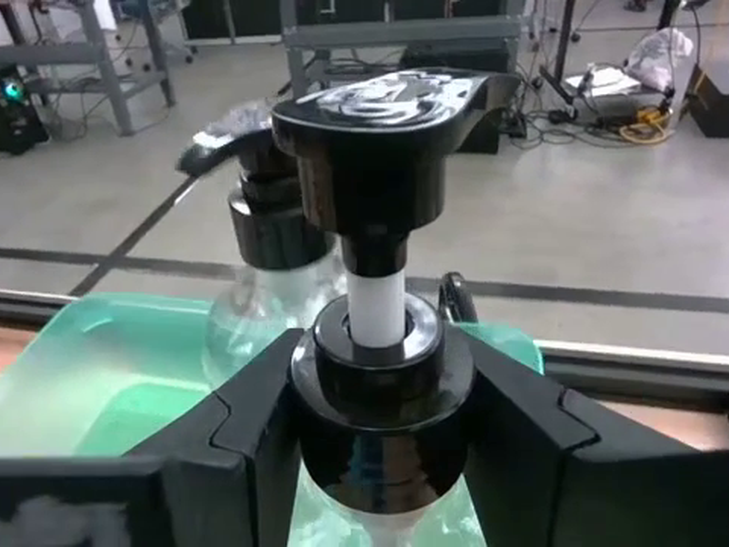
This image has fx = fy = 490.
[request] Tell me how far it is between the surface at (422,189) and the surface at (377,70). Measure in feet. Reply in plain English.
[reply] 9.9 ft
[request] Tell me how far it is between the surface at (143,324) and the surface at (175,132). Measure in feet. Reply in plain English.
[reply] 9.9 ft
[request] Tell me how far it is between the surface at (600,140) and the surface at (280,480). Measure in feet. Reply in plain English.
[reply] 9.2 ft
[request] How far does the surface at (175,132) lie from the point of view of this shot? Measure in feet. Reply in plain English.
[reply] I'd estimate 9.8 ft.
[request] What's the distance from my viewpoint to the surface at (442,254)? Measure in feet. Reply in plain English.
[reply] Its depth is about 5.9 ft.
[request] Which of these is closer to the viewer: the surface at (143,324) or the surface at (422,189)? Reply in plain English.
[reply] The nearer one is the surface at (422,189).
